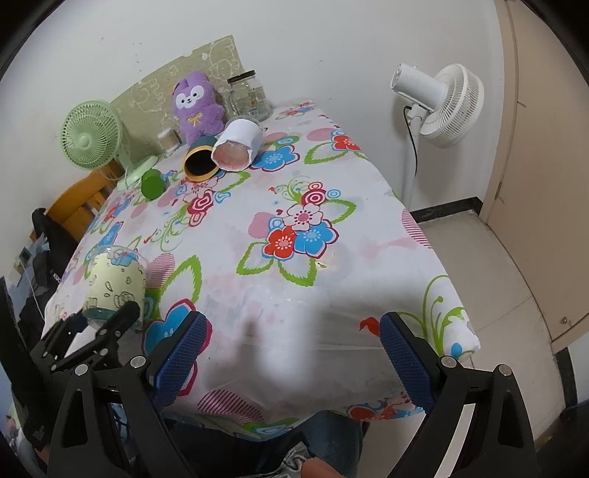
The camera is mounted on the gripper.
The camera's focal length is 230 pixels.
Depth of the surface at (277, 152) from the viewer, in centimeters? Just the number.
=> 34.8
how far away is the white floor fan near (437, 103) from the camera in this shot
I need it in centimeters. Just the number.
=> 42.4
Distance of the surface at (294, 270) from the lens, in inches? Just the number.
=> 7.4
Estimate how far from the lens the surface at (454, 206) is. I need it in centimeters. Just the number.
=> 99.9
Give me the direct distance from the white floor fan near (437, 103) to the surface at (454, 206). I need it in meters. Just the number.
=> 0.776
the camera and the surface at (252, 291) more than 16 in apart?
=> no
